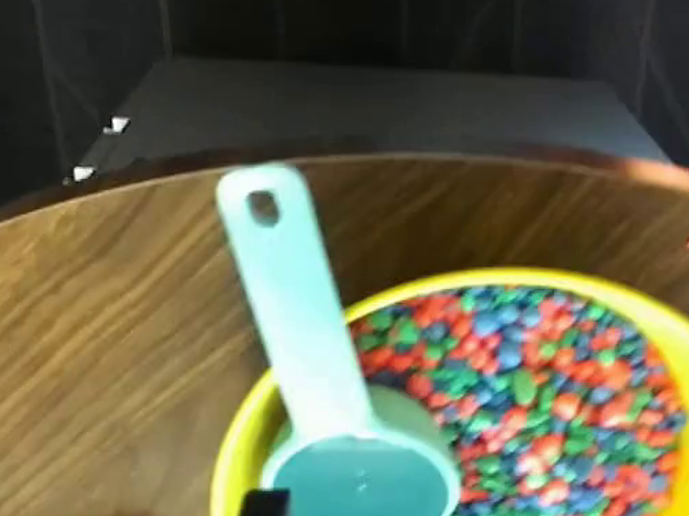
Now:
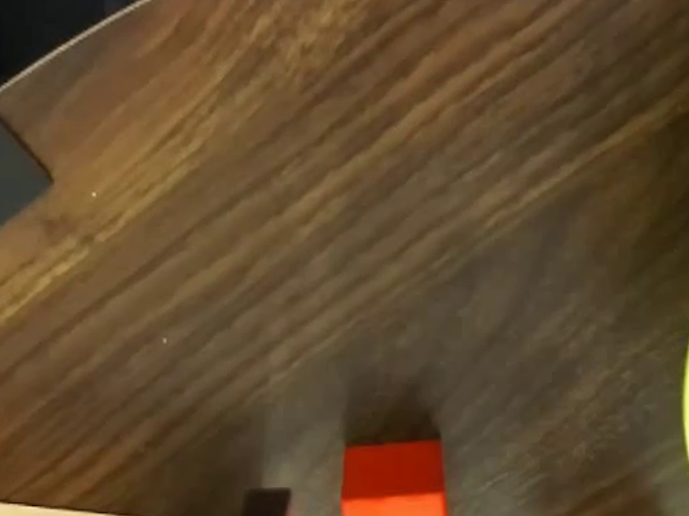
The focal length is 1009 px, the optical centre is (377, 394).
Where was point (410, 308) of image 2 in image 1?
[95, 474]
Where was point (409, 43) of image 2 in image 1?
[47, 307]
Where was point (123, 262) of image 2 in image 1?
out of view
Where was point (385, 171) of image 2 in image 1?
[52, 387]
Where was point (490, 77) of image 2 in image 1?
[111, 325]
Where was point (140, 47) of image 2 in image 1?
out of view
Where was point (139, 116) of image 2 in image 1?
out of view
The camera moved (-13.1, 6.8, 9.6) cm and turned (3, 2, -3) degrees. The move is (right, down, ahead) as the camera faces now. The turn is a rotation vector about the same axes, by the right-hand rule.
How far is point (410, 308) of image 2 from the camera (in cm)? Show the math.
Same point in image 1: (95, 474)
Lens distortion: small
With the camera's turn undone = (95, 474) rotated by (-3, -2, 3) degrees = (50, 512)
Disparity in x = 50 - 410 = -360 px
Pixels from centre = 50 - 377 = -327 px
Depth = (focal length * move right - pixels from centre * move ahead) / disparity = (1009 * (-13.1) - (-327) * 9.6) / (-360) = (-13217.9 - (-3139.2)) / (-360) = -10078.7 / (-360) = 28.0 cm
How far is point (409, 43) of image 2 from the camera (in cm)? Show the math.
Same point in image 1: (47, 307)
Lens distortion: small
With the camera's turn undone = (47, 307) rotated by (-3, -2, 3) degrees = (13, 341)
Disparity in x = 13 - 409 = -396 px
Pixels from centre = 13 - 377 = -364 px
Depth = (focal length * move right - pixels from centre * move ahead) / disparity = (1009 * (-13.1) - (-364) * 9.6) / (-396) = (-13217.9 - (-3494.4)) / (-396) = -9723.5 / (-396) = 24.6 cm
